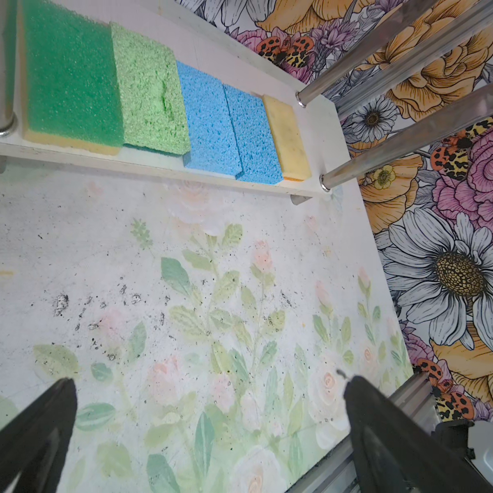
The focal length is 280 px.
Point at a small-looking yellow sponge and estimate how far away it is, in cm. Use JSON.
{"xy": [286, 136], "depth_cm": 40.3}
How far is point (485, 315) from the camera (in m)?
0.621
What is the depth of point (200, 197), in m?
0.385
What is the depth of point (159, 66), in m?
0.284
